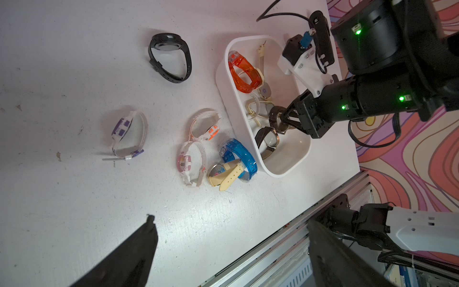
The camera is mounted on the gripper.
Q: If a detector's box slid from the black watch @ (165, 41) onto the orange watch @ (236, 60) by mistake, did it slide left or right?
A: Right
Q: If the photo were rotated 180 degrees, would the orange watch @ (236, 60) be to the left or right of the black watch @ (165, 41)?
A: Left
